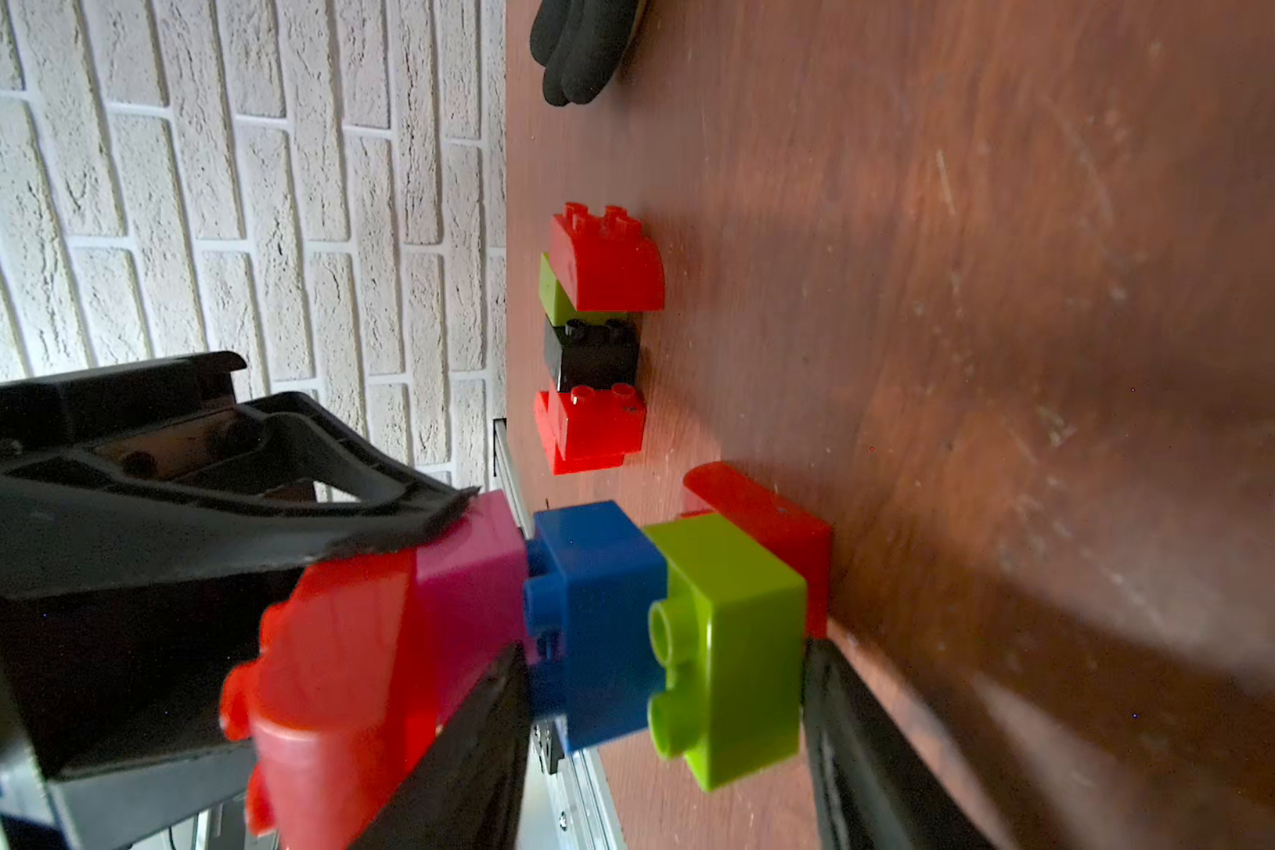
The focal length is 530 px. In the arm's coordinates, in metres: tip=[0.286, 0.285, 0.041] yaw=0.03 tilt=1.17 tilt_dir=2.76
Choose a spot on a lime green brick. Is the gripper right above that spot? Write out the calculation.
Lime green brick: pixel (727, 620)
Where the gripper would land: (676, 672)
Gap right in the picture ≈ 0.010 m
Gap up in the picture ≈ 0.014 m
Picture right, in the arm's axes = (cos(yaw), sin(yaw)) = (cos(0.03), sin(0.03)) = (1.000, 0.030)
Picture up, in the arm's axes = (-sin(yaw), cos(yaw)) = (-0.030, 1.000)
Move = gap right × picture right + gap up × picture up = 0.010 × (1.000, 0.030) + 0.014 × (-0.030, 1.000) = (0.010, 0.014) m
Goal = tip + move = (0.286, 0.285) + (0.010, 0.014) = (0.296, 0.299) m
Length of the move = √(0.010² + 0.014²) = 0.017 m
Lined up (within 0.02 m)? 0.017 < 0.02, so yes
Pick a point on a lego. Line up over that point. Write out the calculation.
Lego: pixel (597, 564)
Where the gripper would land: (676, 672)
Gap right in the picture ≈ -0.008 m
Gap up in the picture ≈ 0.017 m
Picture right, in the arm's axes = (cos(yaw), sin(yaw)) = (cos(0.03), sin(0.03)) = (1.000, 0.030)
Picture up, in the arm's axes = (-sin(yaw), cos(yaw)) = (-0.030, 1.000)
Move = gap right × picture right + gap up × picture up = -0.008 × (1.000, 0.030) + 0.017 × (-0.030, 1.000) = (-0.009, 0.017) m
Goal = tip + move = (0.286, 0.285) + (-0.009, 0.017) = (0.277, 0.302) m
Length of the move = √((-0.009)² + 0.017²) = 0.019 m
Lined up before the move (within 0.02 m)? 0.019 < 0.02, so yes
